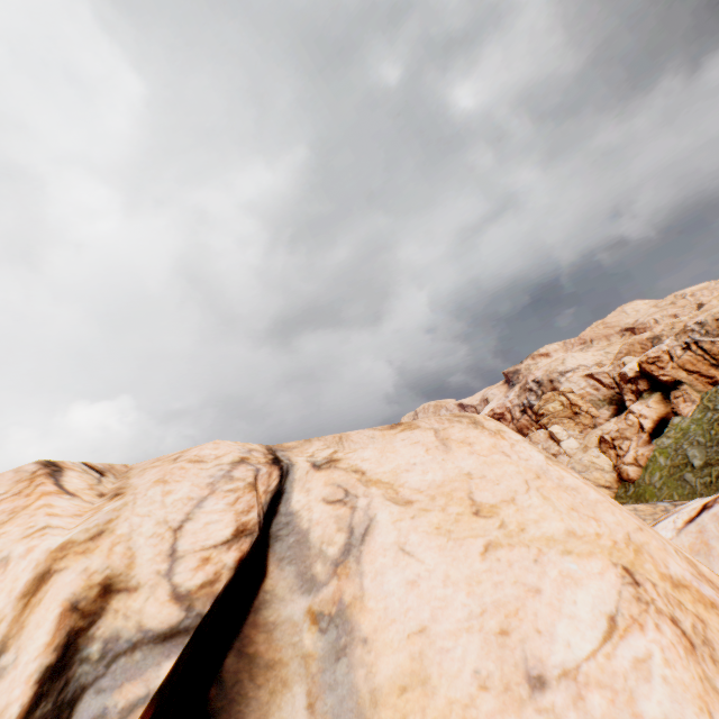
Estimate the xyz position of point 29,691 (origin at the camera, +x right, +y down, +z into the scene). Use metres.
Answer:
(-3.00, 3.02, 3.27)

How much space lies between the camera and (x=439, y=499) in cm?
720

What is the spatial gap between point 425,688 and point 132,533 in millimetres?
4269

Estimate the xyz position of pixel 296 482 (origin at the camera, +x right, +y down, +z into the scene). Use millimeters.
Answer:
(-1272, 2466, 7207)

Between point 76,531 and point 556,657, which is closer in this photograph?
point 76,531

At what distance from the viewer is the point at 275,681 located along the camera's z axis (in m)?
4.59

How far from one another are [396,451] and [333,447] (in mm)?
1518

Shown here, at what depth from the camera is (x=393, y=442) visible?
9062 mm

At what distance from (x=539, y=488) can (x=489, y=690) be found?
13.6 ft

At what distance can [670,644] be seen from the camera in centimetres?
514

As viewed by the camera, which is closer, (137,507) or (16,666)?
(16,666)

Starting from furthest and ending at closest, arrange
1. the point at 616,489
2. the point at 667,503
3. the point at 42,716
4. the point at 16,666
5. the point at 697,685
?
the point at 616,489, the point at 667,503, the point at 697,685, the point at 16,666, the point at 42,716

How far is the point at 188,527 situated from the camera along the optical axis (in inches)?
208

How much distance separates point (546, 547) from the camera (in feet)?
20.9

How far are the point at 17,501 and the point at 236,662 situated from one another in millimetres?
3585

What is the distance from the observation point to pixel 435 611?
5.34 meters

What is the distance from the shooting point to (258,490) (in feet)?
21.5

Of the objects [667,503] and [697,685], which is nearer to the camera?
[697,685]

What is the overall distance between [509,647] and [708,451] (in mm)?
36506

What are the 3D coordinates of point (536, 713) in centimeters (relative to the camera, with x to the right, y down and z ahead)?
(215, 430, 436)

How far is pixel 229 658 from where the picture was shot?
4668mm

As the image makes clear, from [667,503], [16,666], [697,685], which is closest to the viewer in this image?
[16,666]

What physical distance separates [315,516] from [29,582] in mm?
3999
